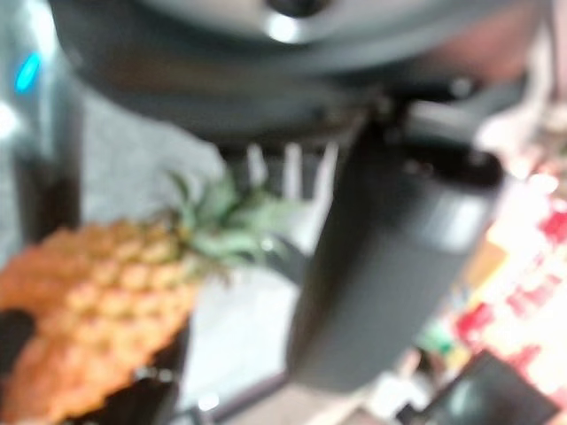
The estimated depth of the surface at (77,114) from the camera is 15 cm.
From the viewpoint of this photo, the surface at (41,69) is 13 cm away.
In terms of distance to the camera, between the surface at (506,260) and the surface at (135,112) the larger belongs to the surface at (506,260).
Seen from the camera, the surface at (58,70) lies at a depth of 13 cm.
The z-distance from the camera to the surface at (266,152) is 12 cm.
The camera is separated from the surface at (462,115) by 5 cm.
